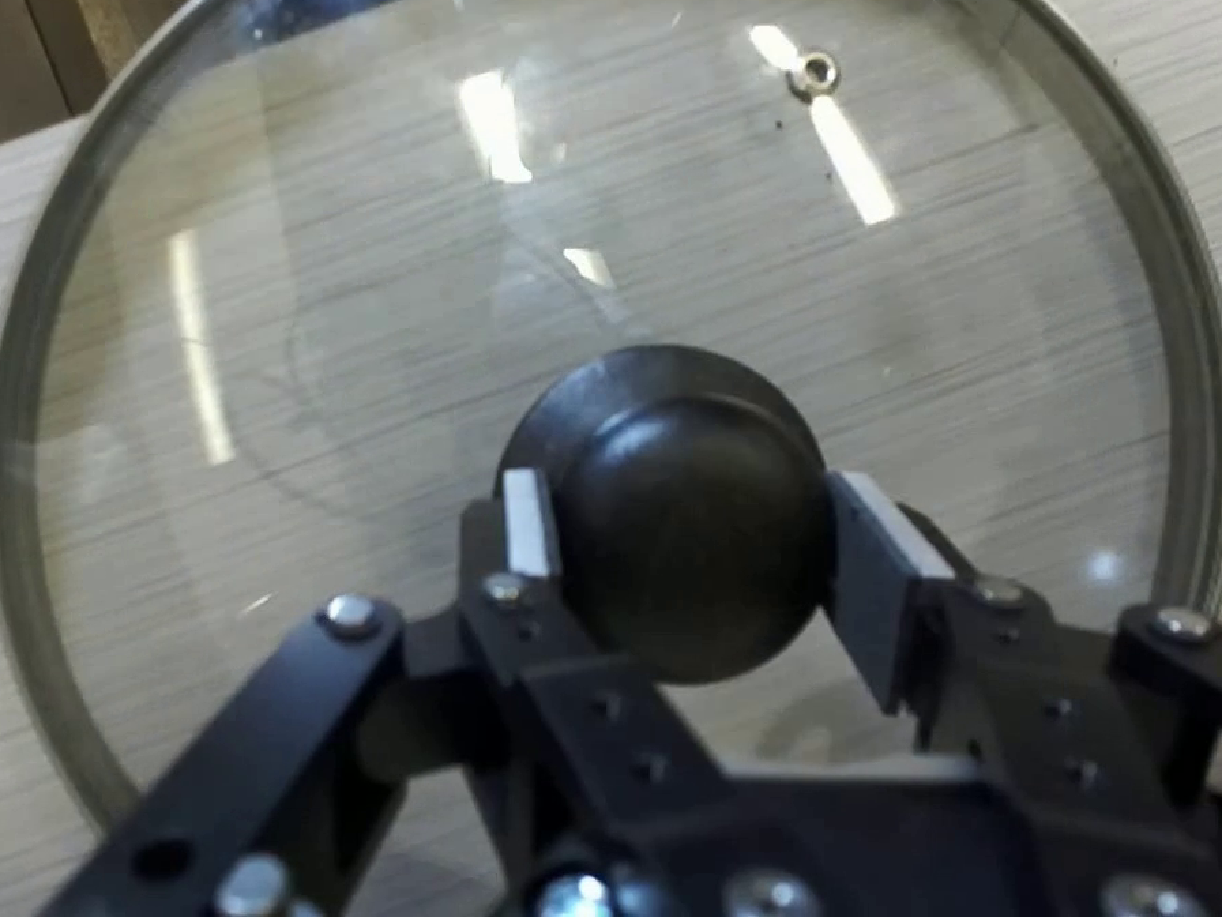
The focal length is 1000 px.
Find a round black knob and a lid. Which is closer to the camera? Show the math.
Round black knob: at (694, 577), depth ≈ 15.3 cm
Lid: at (429, 346), depth ≈ 21.0 cm
Compare the depths: 15.3 < 21.0
Closer to the camera: round black knob
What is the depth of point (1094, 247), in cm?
21.4
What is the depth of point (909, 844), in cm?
8.8
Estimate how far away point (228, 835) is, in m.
0.085
